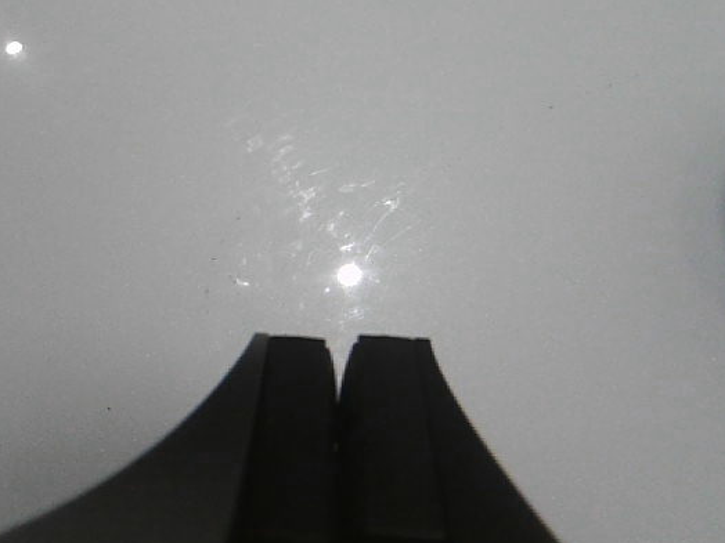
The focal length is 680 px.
Q1. Which one is farther, camera-wise: the spot at (435, 496) or the spot at (514, 236)?
A1. The farther one is the spot at (514, 236).

Q2. In this picture, how far from the camera is the spot at (563, 475) (centimeters)?
A2. It's about 30.3 centimeters away.

Q3. Which is further into the scene, the spot at (54, 206) or the spot at (703, 429)?
A3. That's the spot at (54, 206).

Q4. what's the real distance the spot at (94, 466) to the spot at (514, 236)
Report lengths in centimeters.
A4. Looks like 23.8 centimeters.

Q5. The spot at (631, 239) is how far from the camera (centimeters)?
A5. The depth is 35.8 centimeters.

Q6. What's the distance between the spot at (563, 475) and the spot at (435, 496) (centimeters)?
A6. Just about 24.6 centimeters.

Q7. Where along the depth axis is the spot at (94, 466), counting from the camera (centimeters)?
A7. That's 32.4 centimeters.

Q8. Straight-line distance, the spot at (54, 206) to the spot at (631, 239) (centimeters)?
A8. Best guess: 33.1 centimeters.

